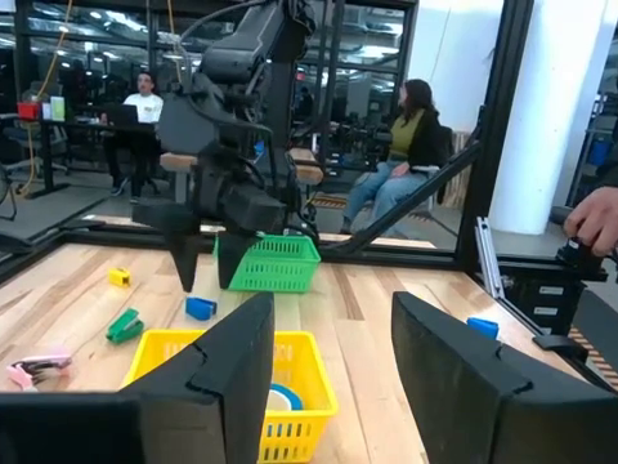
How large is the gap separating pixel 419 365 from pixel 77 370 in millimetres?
409

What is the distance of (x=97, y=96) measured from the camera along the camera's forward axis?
169.13 inches

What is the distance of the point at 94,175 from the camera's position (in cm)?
458.6

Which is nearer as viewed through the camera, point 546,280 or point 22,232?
point 546,280

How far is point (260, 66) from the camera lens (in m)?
0.47

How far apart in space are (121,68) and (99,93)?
0.35 meters

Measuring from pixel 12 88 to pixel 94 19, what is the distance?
3.788ft

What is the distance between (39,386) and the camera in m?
0.36

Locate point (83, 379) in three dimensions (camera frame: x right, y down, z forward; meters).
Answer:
(-0.213, 0.139, 0.384)

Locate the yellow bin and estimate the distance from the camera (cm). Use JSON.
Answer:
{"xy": [299, 362], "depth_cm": 39.2}

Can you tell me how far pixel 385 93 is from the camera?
14.743ft

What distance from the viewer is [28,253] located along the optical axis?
2.028 feet

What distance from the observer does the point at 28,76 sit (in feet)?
14.00

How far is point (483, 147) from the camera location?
0.73m

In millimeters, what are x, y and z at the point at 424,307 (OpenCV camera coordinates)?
(26, 17, 94)

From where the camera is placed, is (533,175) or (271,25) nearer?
(271,25)

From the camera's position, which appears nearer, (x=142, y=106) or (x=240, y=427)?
(x=240, y=427)

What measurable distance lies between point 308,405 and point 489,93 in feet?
2.02
